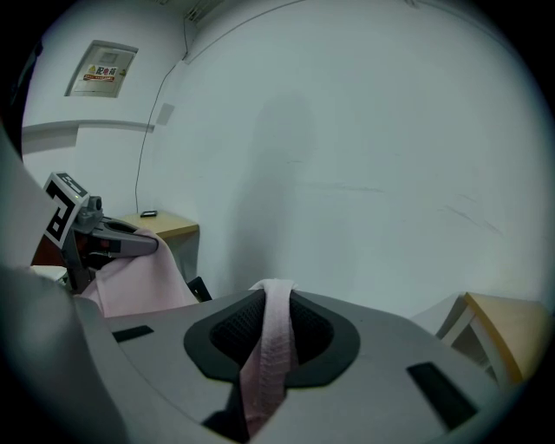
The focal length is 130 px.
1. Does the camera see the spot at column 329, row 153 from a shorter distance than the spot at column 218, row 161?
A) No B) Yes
B) Yes
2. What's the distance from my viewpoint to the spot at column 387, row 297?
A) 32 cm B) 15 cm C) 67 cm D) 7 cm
A) 32 cm
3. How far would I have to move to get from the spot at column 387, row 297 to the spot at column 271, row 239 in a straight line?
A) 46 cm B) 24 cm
A) 46 cm
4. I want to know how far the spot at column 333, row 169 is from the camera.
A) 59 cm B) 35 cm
B) 35 cm
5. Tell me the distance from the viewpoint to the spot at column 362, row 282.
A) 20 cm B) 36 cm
B) 36 cm
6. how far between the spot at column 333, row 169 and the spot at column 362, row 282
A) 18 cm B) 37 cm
B) 37 cm
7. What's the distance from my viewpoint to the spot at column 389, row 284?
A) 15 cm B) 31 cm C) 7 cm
B) 31 cm
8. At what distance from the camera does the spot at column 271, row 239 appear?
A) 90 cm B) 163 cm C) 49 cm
C) 49 cm
